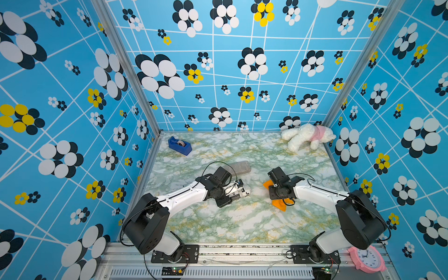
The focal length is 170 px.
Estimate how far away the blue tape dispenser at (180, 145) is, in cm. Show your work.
Real size ≈ 16.4 cm
Edge pixels: (168, 139), (191, 151)
Size in pixels = √((191 - 168)² + (151 - 139)²) = 26 px
Depth = focal length · real size / size in pixels = 170 · 16.4 / 26 = 107.2 cm
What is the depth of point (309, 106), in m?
1.11
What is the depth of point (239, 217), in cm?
85.9
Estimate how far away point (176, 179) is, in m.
1.00
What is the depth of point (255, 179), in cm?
99.2
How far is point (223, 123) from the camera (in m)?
1.22
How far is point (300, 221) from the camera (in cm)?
84.1
